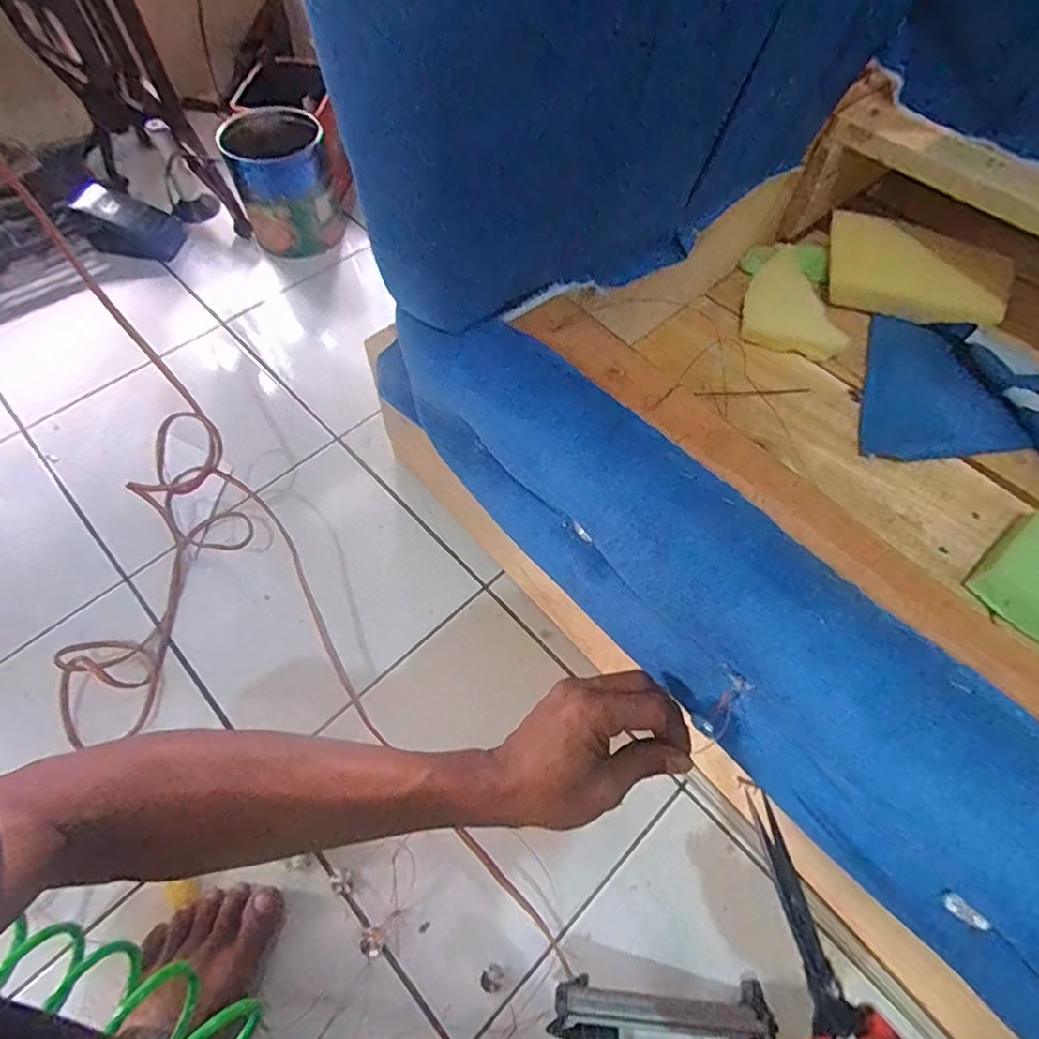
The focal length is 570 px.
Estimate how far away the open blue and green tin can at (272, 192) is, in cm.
90.8
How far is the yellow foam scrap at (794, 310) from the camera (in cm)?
59.5
